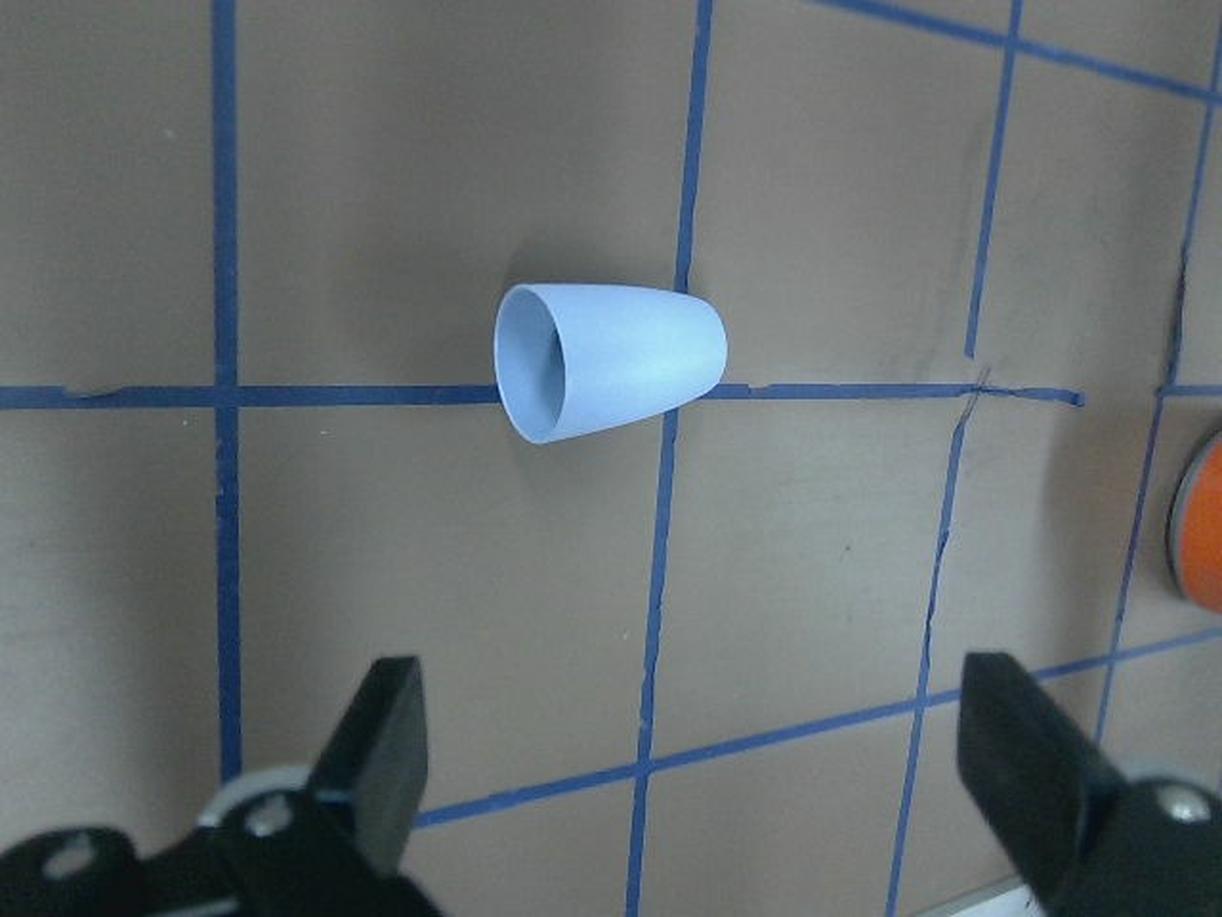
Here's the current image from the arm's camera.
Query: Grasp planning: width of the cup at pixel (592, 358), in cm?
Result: 7.1 centimeters
